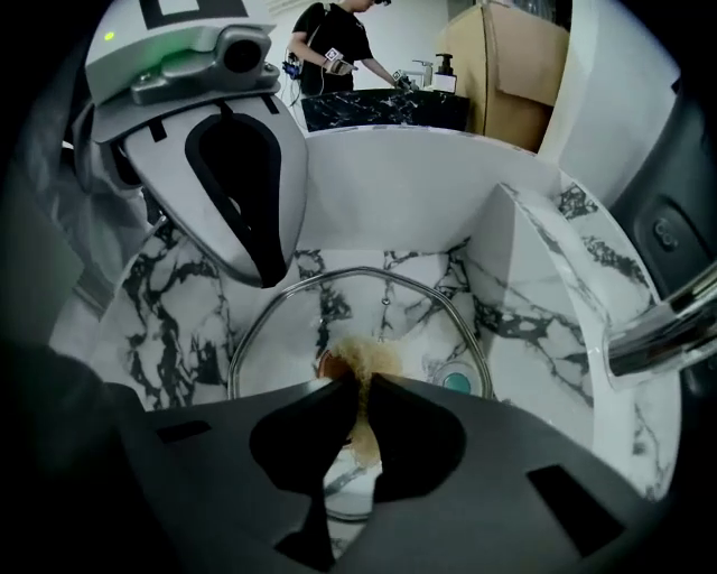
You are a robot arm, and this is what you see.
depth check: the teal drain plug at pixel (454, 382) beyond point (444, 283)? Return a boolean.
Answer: false
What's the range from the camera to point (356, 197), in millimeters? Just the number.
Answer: 200
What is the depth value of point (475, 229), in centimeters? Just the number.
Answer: 21.4
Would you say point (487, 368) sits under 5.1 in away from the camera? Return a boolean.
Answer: false
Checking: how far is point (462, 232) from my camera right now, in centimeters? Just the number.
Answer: 22.6
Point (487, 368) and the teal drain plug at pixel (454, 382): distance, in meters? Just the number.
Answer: 0.047
